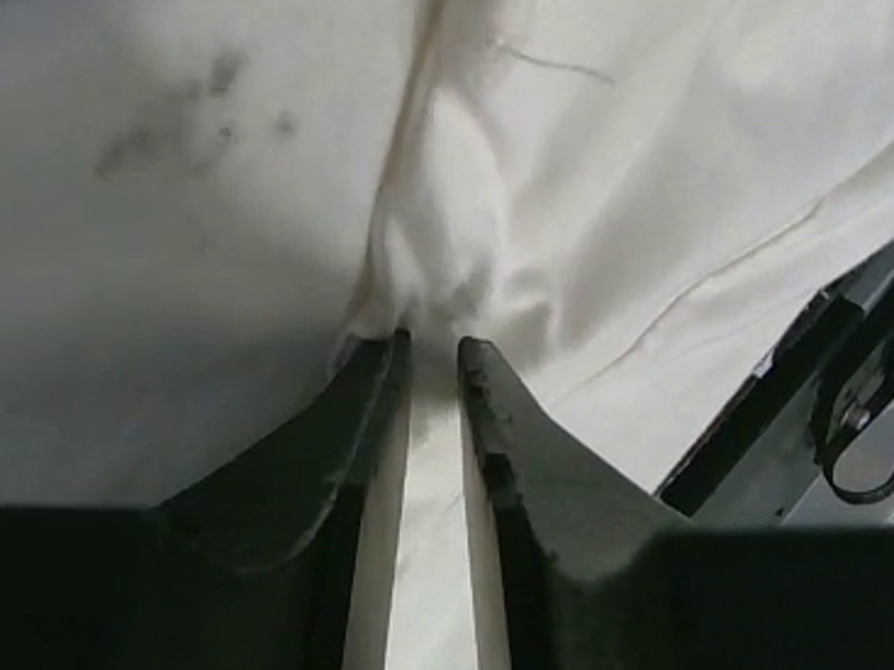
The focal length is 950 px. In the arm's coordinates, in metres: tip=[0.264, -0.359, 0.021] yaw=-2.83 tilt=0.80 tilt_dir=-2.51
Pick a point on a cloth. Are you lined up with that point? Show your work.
Cloth: at (598, 15)
Spot straight below the gripper: (425, 356)
Offset right in the image ≈ 0.020 m
Offset up in the image ≈ 0.055 m
Image right, in the arm's axes = (cos(yaw), sin(yaw)) = (cos(-2.83), sin(-2.83)) = (-0.952, -0.307)
Image up, in the arm's axes = (-sin(yaw), cos(yaw)) = (0.307, -0.952)
Move = offset right × image right + offset up × image up = 0.020 × (-0.952, -0.307) + 0.055 × (0.307, -0.952) = (-0.002, -0.058) m
Target = tip + move = (0.264, -0.359) + (-0.002, -0.058) = (0.262, -0.417) m
Length of the move = √((-0.002)² + (-0.058)²) = 0.058 m
Lined up (within 0.02 m)? 0.058 ≥ 0.02, so no
